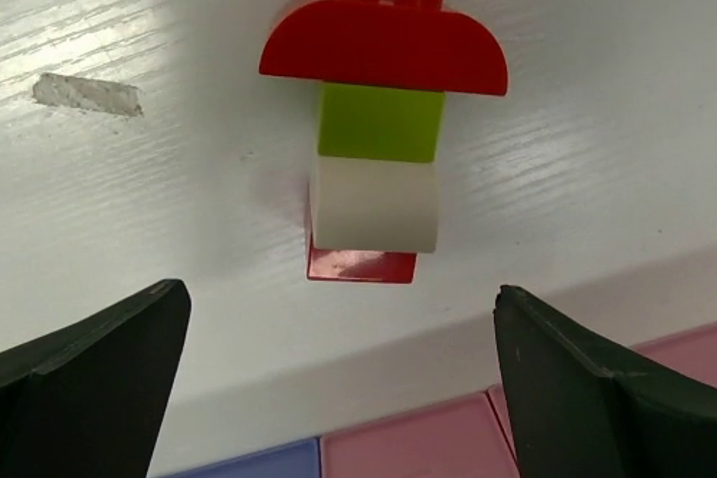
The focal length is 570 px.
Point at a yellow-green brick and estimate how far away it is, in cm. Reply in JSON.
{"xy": [372, 123], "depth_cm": 14.6}
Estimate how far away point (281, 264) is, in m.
0.20
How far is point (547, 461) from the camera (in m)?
0.11
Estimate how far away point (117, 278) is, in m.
0.20
